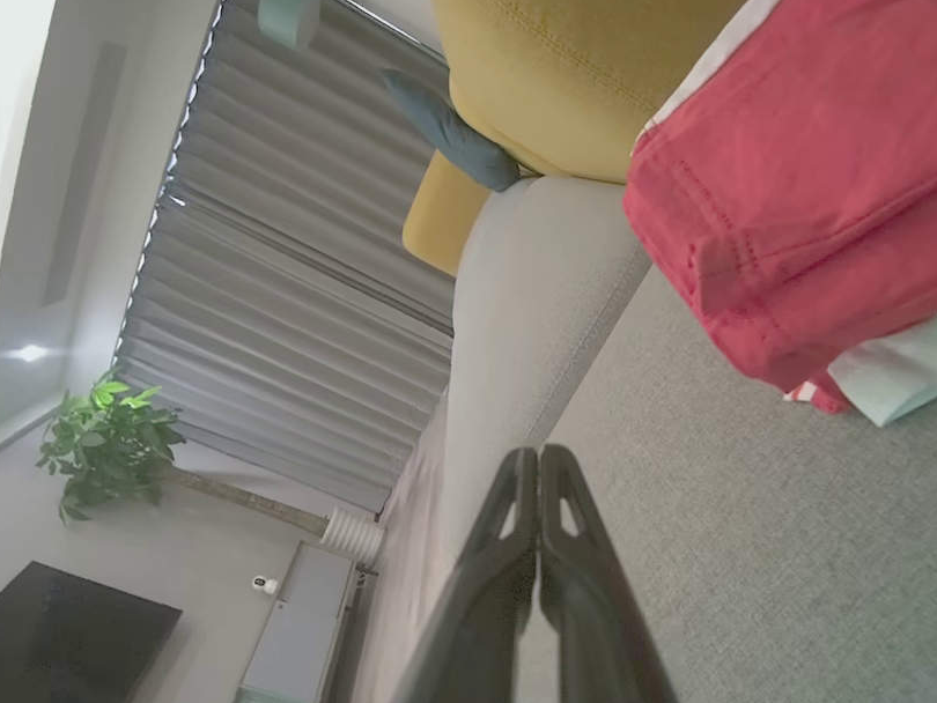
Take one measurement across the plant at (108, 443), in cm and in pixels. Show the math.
True size ≈ 65.2 cm
Endpoints: (94, 386), (122, 498)
Size in the image = √((122 − 94)² + (498 − 386)²) = 115 px
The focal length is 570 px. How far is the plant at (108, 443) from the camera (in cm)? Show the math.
Distance from the camera = focal length × true size ÷ size in the image = 570 × 65.2 ÷ 115 = 323.2 cm
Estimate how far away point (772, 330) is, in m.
0.16
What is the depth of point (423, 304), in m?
3.85
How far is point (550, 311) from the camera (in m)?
0.71
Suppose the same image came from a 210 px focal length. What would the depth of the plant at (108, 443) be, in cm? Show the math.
Distance from the camera = focal length × true size ÷ size in the image = 210 × 65.2 ÷ 115 = 119.1 cm
